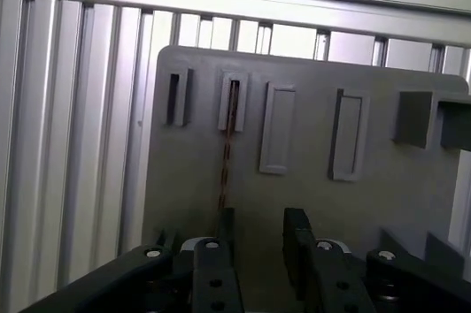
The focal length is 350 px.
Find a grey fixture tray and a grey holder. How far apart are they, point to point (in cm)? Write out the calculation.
Grey fixture tray: pixel (351, 144), depth ~ 22.5 cm
Grey holder: pixel (458, 120), depth ~ 21.7 cm
Offset in the image plane ~ 6.6 cm
Depth offset = 22.5 - 21.7 = 0.8 cm
Distance = sqrt(offset in the image plane**2 + depth offset**2) = sqrt(6.6**2 + 0.8**2) = 6.6 cm
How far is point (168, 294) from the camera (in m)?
0.103
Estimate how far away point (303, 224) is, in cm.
13.8
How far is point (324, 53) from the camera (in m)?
0.235
